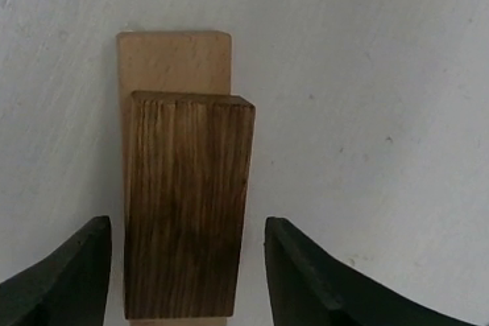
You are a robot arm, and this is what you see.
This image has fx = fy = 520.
Prompt: Please say distance from gripper finger tip until the dark brown block at (x=190, y=139).
Response: 1.2 inches.

